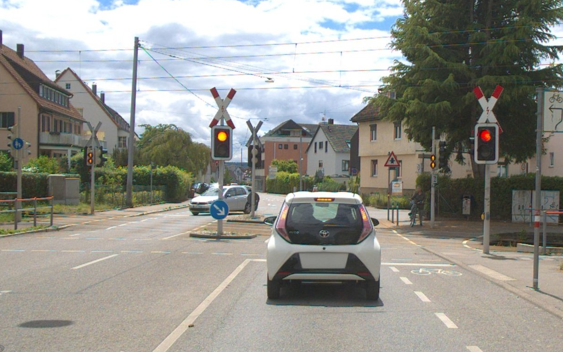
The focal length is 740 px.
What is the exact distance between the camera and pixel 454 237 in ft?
88.9

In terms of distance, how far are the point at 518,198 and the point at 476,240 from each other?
22.3ft

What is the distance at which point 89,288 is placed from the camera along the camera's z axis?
11.6m

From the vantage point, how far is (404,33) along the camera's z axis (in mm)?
34213

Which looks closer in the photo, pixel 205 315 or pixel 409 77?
pixel 205 315

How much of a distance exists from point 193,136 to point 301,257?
69.8 m

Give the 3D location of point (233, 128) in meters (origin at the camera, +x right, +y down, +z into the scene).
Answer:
(-1.49, -1.41, 23.18)

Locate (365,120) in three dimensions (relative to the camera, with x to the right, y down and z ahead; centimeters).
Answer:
(704, -445, 6212)

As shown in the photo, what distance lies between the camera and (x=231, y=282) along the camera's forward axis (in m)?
12.3

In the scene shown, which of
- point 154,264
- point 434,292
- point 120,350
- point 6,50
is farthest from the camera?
point 6,50

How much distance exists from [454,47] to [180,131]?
4928 cm

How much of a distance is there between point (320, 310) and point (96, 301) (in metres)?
3.10

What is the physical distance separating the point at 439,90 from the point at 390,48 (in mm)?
5100

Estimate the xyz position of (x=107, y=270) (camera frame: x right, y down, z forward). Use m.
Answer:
(-3.21, 1.66, 13.96)

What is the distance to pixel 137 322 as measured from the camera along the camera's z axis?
8.54 metres

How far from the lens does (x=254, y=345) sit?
731 centimetres

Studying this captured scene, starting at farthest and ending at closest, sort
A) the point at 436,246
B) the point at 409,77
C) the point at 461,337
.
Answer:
the point at 409,77
the point at 436,246
the point at 461,337

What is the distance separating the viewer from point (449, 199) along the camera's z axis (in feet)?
127

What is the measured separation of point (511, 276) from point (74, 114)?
66.3 meters

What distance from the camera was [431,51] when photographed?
30.2 m

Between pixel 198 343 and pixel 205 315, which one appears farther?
pixel 205 315

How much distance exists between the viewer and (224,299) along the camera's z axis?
10.3m

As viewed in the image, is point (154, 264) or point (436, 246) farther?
point (436, 246)
